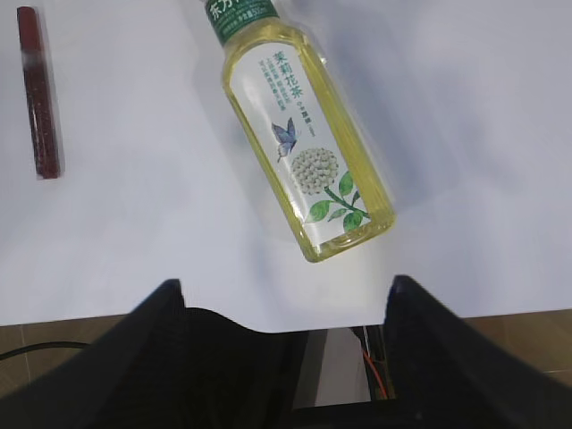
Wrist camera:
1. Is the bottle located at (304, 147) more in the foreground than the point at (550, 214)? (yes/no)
yes
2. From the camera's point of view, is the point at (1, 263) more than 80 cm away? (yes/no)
no
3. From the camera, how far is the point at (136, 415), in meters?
0.083 m
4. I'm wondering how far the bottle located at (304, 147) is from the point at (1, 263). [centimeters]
27.5 cm
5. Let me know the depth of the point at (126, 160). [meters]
0.331 m
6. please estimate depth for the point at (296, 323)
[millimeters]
315 mm
